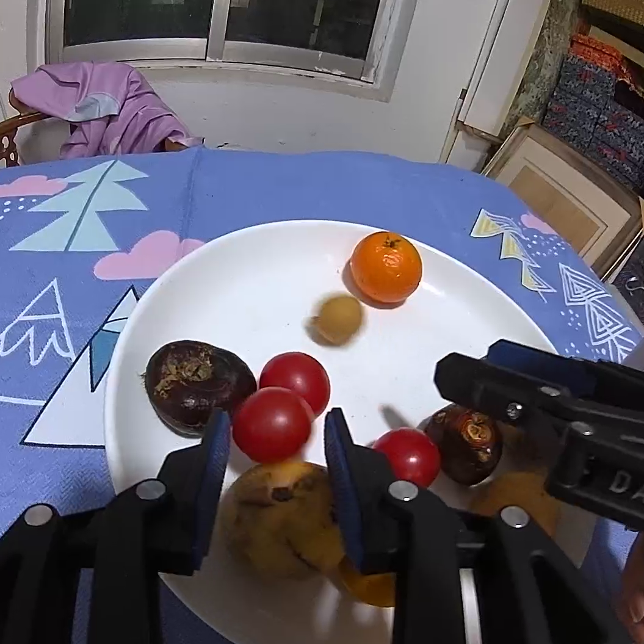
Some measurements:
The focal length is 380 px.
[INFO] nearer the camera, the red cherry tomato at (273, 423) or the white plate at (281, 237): the red cherry tomato
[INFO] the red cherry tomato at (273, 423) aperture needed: 2.8 cm
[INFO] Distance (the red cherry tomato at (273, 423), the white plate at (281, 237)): 13.3 cm
